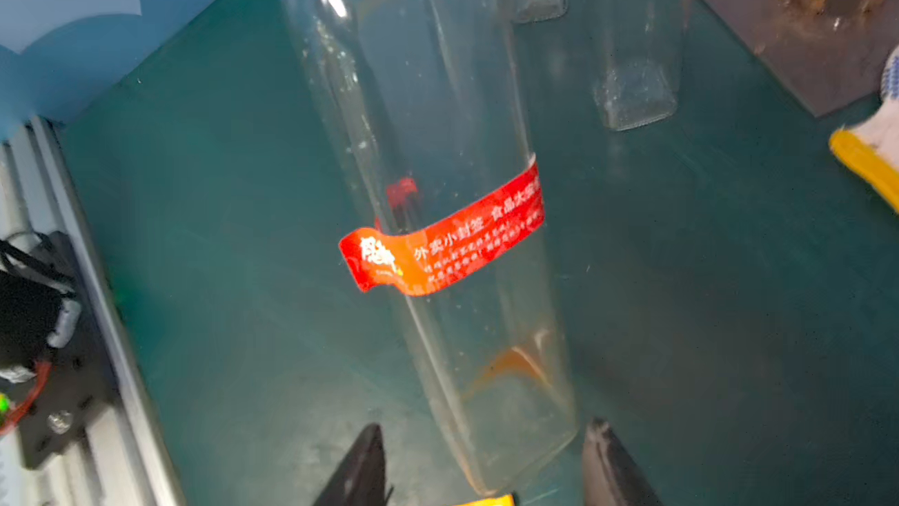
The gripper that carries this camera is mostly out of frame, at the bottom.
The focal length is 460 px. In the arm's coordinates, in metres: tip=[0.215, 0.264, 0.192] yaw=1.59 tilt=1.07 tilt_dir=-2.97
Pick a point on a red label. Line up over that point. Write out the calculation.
Red label: pixel (421, 261)
Going straight down, the gripper lands at: (566, 495)
Error right in the image ≈ -0.023 m
Error up in the image ≈ 0.051 m
Image right, in the arm's axes = (cos(yaw), sin(yaw)) = (cos(1.59), sin(1.59)) = (-0.019, 1.000)
Image up, in the arm's axes = (-sin(yaw), cos(yaw)) = (-1.000, -0.019)
Move = error right * image right + error up * image up = -0.023 * (-0.019, 1.000) + 0.051 * (-1.000, -0.019) = (-0.051, -0.024) m
New position = tip + move = (0.215, 0.264) + (-0.051, -0.024) = (0.164, 0.240) m
Distance to move = sqrt((-0.051)^2 + (-0.024)^2) = 0.056 m
Lined up already (within 0.02 m)? 0.056 >= 0.02, so no
